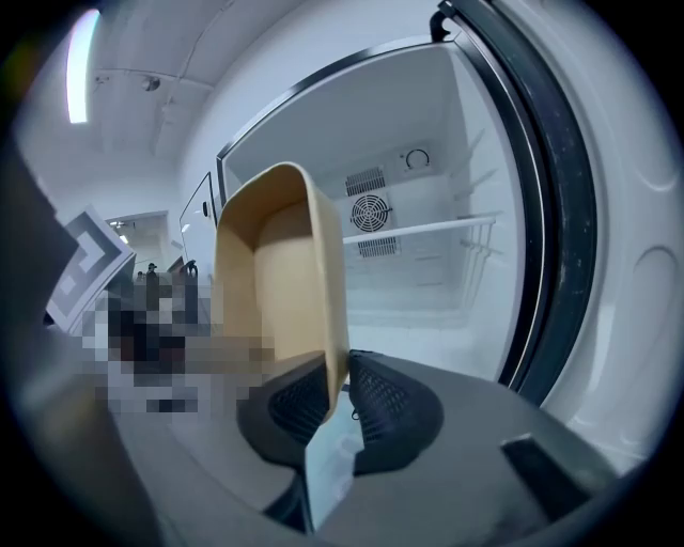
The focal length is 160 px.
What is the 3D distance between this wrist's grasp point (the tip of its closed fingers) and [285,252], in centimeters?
9.0

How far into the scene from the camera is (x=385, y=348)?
28.7 centimetres

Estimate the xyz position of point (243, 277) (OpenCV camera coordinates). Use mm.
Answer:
(-97, 6, 144)

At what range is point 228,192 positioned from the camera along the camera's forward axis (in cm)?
23.0

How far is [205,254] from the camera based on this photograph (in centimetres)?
117.2

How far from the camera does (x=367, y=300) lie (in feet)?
1.344

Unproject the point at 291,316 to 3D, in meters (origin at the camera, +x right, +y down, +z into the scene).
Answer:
(-0.046, 0.040, 0.137)

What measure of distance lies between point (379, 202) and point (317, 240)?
0.932 ft

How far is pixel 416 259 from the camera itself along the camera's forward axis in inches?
13.12

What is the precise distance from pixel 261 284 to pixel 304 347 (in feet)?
0.237

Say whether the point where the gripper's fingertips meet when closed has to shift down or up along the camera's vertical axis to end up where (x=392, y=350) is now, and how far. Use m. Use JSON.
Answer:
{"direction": "down", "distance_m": 0.096}

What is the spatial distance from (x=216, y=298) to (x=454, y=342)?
0.362 m

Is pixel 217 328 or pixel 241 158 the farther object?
pixel 241 158

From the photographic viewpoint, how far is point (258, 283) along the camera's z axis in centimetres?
14.8

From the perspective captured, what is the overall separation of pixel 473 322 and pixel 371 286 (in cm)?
23.5

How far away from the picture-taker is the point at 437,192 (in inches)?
10.70

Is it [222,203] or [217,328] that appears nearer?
[217,328]

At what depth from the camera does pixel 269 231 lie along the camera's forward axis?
0.147m

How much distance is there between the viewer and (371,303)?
407mm

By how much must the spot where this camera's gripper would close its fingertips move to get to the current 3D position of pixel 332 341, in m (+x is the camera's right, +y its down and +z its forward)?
(0.001, -0.013, -0.018)

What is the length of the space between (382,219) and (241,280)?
290 mm

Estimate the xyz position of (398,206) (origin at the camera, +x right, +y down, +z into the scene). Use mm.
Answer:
(116, -135, 314)

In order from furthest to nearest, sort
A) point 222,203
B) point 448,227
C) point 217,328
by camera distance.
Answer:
point 222,203, point 448,227, point 217,328

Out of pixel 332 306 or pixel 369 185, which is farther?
pixel 369 185

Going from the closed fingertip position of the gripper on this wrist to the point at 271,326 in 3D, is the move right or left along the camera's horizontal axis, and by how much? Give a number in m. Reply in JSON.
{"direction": "left", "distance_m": 0.060}

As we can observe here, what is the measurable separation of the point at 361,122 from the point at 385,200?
159 mm

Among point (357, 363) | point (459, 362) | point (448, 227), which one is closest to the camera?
point (357, 363)
